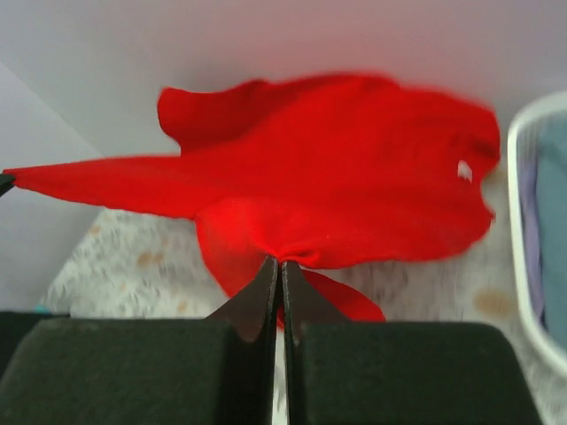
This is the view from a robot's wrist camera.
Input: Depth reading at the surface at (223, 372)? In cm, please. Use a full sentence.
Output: The image puts the surface at (223, 372) at a depth of 3.8 cm.
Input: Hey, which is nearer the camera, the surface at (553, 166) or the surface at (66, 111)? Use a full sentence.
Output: Between the surface at (553, 166) and the surface at (66, 111), the one closer to the camera is the surface at (553, 166).
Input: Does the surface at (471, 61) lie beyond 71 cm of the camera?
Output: No
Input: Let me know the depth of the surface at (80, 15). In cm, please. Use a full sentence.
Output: In camera coordinates, the surface at (80, 15) has a depth of 58.5 cm.
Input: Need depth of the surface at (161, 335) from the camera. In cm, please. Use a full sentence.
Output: From where the picture was taken, the surface at (161, 335) is about 3.3 cm away.
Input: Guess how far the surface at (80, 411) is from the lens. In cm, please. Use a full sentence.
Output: Looking through the camera, the surface at (80, 411) is about 2.9 cm away.
